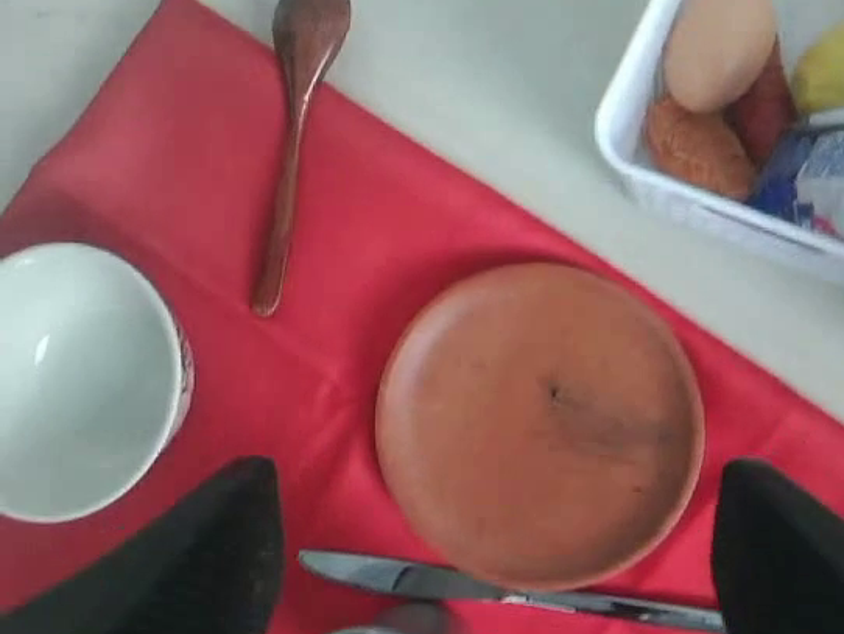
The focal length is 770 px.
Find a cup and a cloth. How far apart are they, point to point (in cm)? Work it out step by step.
Cup: at (95, 352), depth ≈ 40.1 cm
Cloth: at (161, 178), depth ≈ 41.0 cm
Difference across the image ≈ 9.7 cm
Depth difference = 41.0 - 40.1 = 0.9 cm
Total distance = sqrt(difference across the image^2 + depth difference^2) = sqrt(9.7^2 + 0.9^2) = 9.7 cm
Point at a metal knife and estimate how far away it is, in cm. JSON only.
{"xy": [416, 580], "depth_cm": 36.4}
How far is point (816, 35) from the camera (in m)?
0.367
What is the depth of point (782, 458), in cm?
34.1
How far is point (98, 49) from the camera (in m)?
0.440
